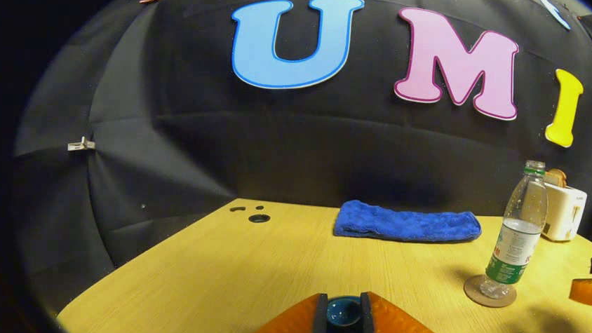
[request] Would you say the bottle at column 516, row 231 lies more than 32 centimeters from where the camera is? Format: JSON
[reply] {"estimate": false}
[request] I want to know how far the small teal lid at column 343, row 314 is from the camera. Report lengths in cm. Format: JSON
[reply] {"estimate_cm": 10.3}
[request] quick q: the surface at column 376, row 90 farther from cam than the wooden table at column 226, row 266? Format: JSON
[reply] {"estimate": true}
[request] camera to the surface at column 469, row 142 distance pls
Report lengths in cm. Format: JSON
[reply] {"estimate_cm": 43.1}
